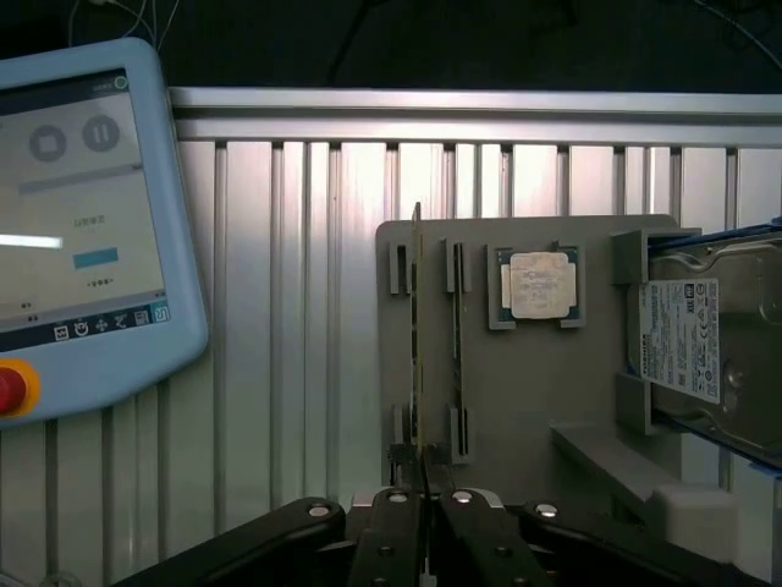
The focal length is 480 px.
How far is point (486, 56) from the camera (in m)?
1.162
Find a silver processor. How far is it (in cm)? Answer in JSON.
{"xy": [543, 284], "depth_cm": 31.3}
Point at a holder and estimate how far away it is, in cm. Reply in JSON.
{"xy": [524, 405], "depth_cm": 32.7}
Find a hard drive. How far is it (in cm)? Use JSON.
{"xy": [708, 341], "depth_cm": 23.8}
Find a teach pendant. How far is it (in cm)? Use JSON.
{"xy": [73, 231], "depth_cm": 30.4}
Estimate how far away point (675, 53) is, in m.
1.173
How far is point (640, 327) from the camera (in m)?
0.303
